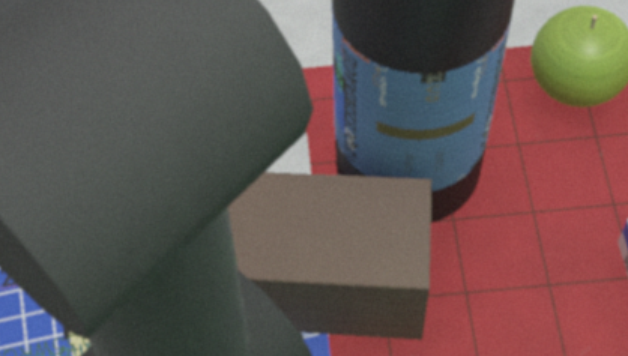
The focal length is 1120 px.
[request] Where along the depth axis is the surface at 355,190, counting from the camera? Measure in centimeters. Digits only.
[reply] 59.6
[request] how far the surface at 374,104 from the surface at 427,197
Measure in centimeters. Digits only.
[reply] 6.3
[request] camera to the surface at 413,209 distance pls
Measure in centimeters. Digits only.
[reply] 58.9
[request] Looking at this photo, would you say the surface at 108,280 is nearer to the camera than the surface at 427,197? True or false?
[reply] true
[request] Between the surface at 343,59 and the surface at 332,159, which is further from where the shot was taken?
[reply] surface at 332,159
